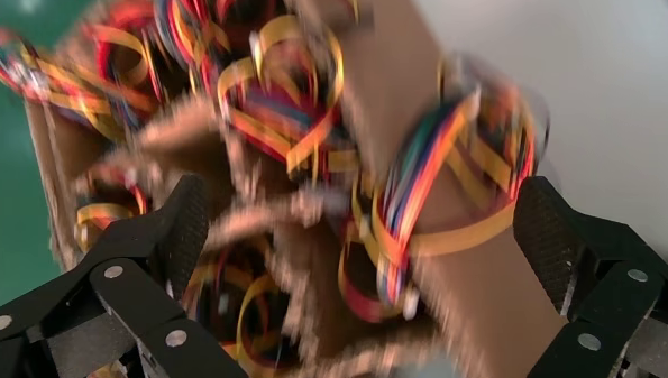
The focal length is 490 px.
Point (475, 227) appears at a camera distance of 240 mm.
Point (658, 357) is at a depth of 105 mm.
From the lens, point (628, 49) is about 412 mm away.
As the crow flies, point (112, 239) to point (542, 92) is 408 mm.
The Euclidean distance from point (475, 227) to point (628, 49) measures 288 mm.
